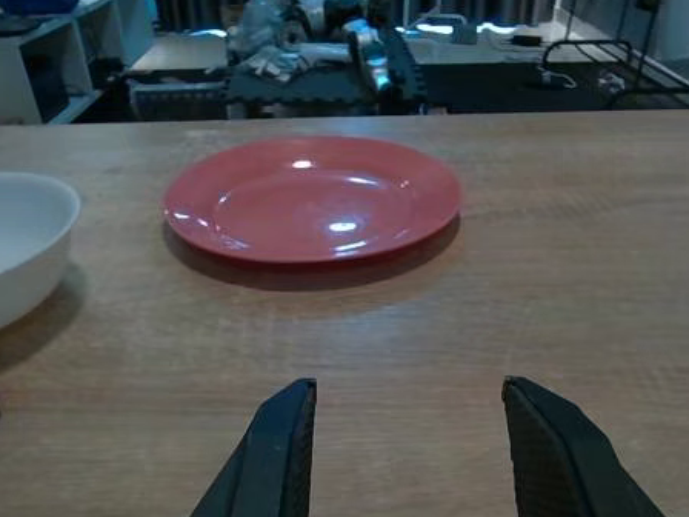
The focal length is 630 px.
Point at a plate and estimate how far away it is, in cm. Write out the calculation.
Location: (288, 200)
Edge pixels: (165, 200), (460, 200)
Apparent span = 460 − 165 = 295 px
Physical span ≈ 19.4 cm
Depth = focal length × physical span / apparent span = 630 × 19.4 / 295 = 41.4 cm
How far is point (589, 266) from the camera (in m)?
0.370
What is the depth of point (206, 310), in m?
0.337
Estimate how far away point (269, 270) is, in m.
0.366
